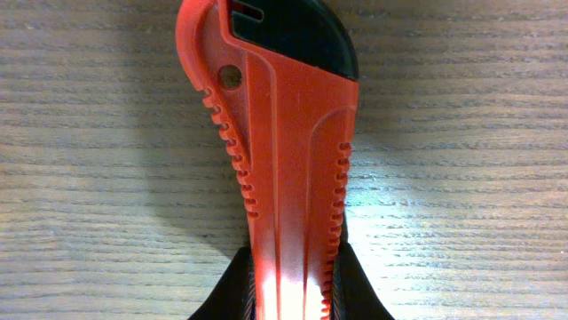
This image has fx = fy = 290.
Need the farther of the surface at (47, 60) and the surface at (122, 304) from the camera. Answer in a sentence.
Answer:
The more distant is the surface at (122, 304).
Need the farther of the surface at (274, 180) and the surface at (444, 230) from the camera. Answer in a sentence.
Answer:
The more distant is the surface at (444, 230).
Camera distance of the surface at (74, 172) in mm? No need to be exact. Answer in a sentence.
Answer:
The depth is 83 millimetres.
Measure the straight-line distance from the surface at (274, 180) to the surface at (444, 230). Use mm. No need to be exact. Tell me briefly.
Answer:
Looks like 63 millimetres.
What's the depth to the surface at (420, 172) in mm? No need to be exact. Answer in a sentence.
Answer:
It's about 85 millimetres away.
